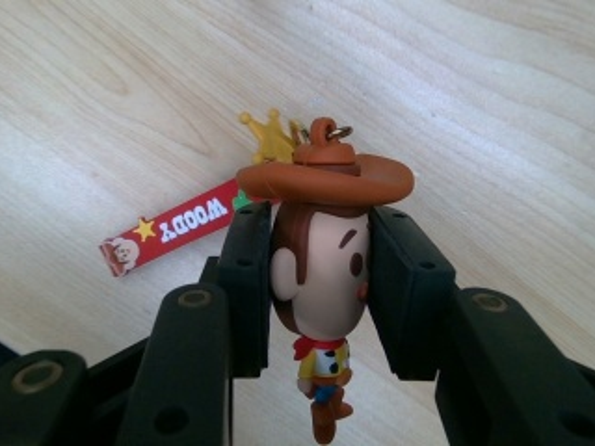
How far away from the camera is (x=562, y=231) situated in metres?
0.195

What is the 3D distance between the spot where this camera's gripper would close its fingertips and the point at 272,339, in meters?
0.103

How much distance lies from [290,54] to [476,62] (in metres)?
0.085

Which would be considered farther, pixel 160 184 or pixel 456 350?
pixel 160 184

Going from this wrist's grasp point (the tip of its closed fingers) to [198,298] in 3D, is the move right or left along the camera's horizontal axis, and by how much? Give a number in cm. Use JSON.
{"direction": "left", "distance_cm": 2.4}

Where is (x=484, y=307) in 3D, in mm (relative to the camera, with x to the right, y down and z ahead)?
(32, 15, 71)

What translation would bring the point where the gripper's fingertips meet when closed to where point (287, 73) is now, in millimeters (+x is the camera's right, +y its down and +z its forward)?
(-10, -75, 72)

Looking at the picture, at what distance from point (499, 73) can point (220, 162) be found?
0.443 feet

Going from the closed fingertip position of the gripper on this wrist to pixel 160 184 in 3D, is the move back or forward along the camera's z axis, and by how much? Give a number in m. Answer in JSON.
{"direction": "forward", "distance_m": 0.075}

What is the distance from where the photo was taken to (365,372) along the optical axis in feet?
0.662

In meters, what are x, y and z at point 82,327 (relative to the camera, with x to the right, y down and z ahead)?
(-0.104, 0.051, 0.192)

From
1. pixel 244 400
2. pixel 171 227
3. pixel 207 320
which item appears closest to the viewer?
pixel 207 320

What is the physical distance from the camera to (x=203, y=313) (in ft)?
0.222

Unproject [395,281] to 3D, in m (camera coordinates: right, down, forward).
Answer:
(0.019, 0.012, 0.081)

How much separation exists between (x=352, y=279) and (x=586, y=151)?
16.5 cm

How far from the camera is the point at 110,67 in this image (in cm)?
18.2

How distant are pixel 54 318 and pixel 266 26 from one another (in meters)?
0.171

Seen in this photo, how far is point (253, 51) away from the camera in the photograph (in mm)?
183

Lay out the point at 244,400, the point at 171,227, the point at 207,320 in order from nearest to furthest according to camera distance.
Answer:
1. the point at 207,320
2. the point at 171,227
3. the point at 244,400

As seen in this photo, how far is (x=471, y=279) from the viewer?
0.644ft

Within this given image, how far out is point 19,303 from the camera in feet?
0.622

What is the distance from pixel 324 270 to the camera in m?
0.089

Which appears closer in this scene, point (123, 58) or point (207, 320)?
point (207, 320)

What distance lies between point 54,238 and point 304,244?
0.153 m

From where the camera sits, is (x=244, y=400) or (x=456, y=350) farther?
(x=244, y=400)

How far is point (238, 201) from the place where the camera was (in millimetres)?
177

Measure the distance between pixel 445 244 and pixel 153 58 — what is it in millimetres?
161
